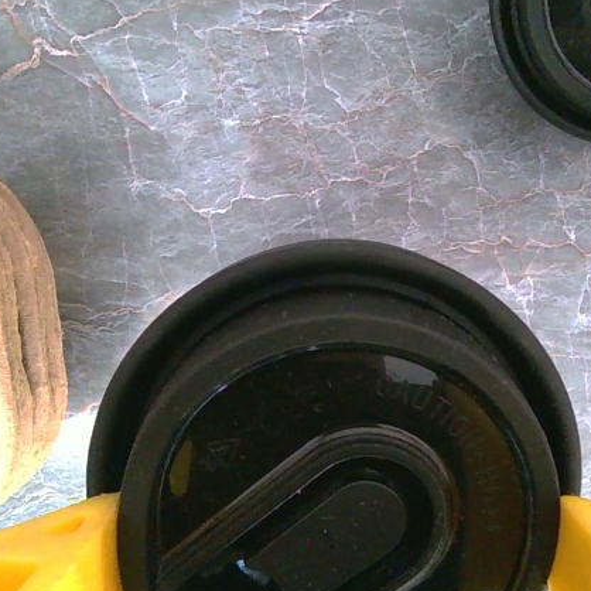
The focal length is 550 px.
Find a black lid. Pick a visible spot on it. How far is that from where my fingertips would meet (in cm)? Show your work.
Where the fingertips would meet: pixel (348, 528), depth ≈ 9.3 cm
Black lid: pixel (335, 444), depth ≈ 8.0 cm
Forward = object depth − fingertip depth = 8.0 − 9.3 = -1.3 cm
Right of the fingertips ≈ -0.2 cm
Down from the fingertips ≈ -1.7 cm
Straight-line distance = √(forward² + right² + down²) = √((-1.3)² + (-0.2)² + (-1.7)²) = 2.1 cm
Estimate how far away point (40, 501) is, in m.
0.21
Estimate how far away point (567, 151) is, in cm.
20.1
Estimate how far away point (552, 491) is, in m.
0.09
